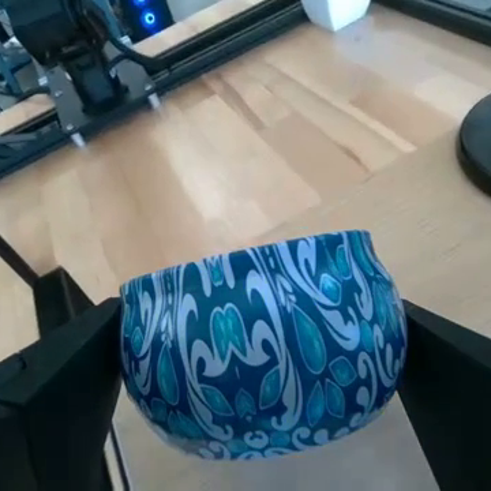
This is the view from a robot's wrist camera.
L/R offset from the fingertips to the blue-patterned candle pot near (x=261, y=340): Left by 0.3 centimetres
